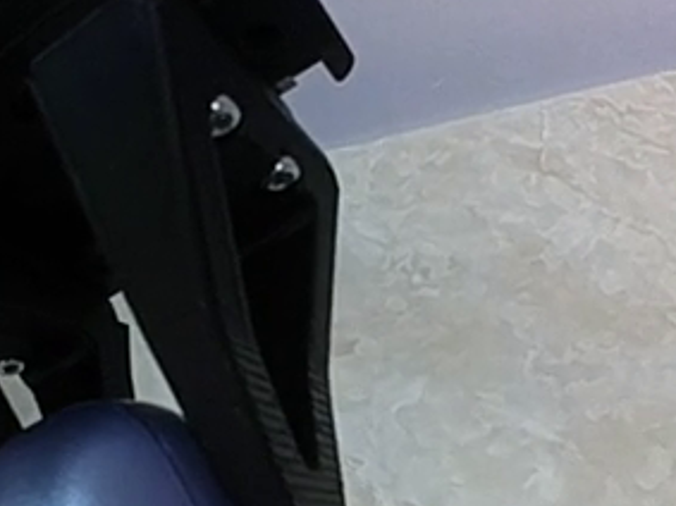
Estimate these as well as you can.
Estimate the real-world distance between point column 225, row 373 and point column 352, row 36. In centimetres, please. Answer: 52.8 cm
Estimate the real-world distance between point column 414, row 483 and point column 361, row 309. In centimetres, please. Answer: 12.2 cm
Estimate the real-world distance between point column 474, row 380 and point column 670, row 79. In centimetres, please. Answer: 33.6 cm
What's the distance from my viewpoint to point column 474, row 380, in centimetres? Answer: 43.7 cm
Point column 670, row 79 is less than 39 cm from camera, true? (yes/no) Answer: No
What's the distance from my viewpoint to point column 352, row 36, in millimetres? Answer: 591 mm
